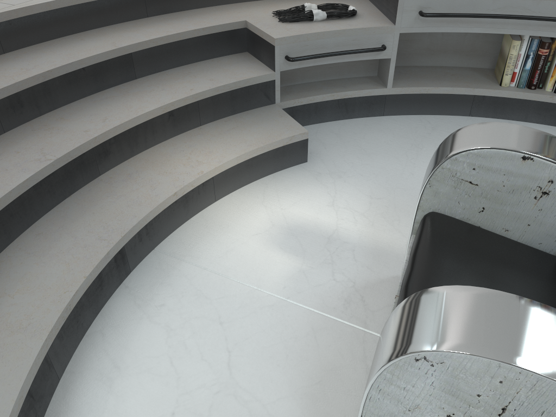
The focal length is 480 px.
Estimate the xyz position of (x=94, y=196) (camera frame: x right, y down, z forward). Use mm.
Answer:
(-717, 11, 1884)

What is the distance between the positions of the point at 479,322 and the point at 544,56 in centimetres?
230

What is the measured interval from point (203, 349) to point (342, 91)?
1684mm

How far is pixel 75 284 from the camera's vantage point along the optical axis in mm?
1507

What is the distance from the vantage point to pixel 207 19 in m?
2.61

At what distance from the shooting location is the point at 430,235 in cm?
128

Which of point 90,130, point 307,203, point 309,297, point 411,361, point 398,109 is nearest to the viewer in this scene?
point 411,361

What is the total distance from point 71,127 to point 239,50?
1.08m

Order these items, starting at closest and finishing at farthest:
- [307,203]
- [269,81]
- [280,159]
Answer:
[307,203]
[280,159]
[269,81]

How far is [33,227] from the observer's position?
1.74m

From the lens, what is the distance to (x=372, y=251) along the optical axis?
6.16 ft

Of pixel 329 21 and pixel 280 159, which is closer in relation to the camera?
pixel 280 159

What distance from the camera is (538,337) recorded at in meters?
0.75

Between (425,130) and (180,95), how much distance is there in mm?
1350

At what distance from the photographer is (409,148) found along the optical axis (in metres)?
2.51

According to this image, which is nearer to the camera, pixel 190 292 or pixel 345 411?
pixel 345 411

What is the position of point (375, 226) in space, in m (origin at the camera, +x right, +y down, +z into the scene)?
(0.41, 0.13, 2.00)

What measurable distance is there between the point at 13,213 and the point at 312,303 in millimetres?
1073

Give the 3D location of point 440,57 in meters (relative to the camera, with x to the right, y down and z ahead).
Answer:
(0.99, -0.84, 2.94)

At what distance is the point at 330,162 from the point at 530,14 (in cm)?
126

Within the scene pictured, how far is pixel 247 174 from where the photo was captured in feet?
7.27

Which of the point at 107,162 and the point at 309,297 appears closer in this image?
the point at 309,297

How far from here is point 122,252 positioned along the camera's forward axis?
1.71 m
